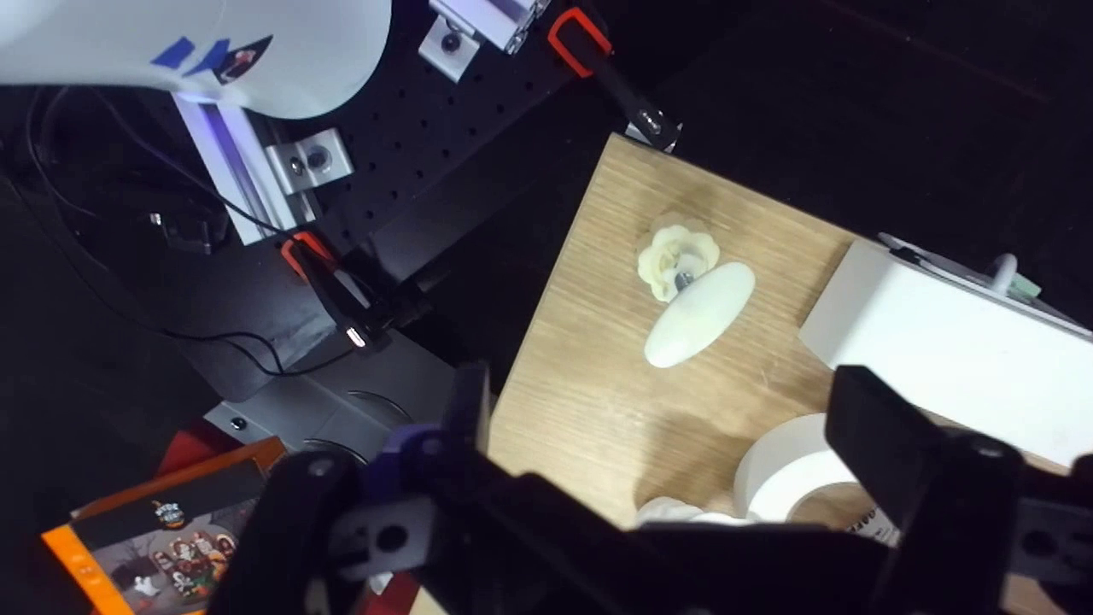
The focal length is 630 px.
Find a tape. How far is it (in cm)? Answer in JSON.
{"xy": [773, 457], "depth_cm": 44.8}
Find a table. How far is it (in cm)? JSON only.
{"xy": [581, 358], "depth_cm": 48.0}
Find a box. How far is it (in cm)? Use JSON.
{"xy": [965, 349], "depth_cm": 38.9}
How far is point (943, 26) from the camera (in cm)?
113.1
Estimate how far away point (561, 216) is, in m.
1.257
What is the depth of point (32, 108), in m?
0.475
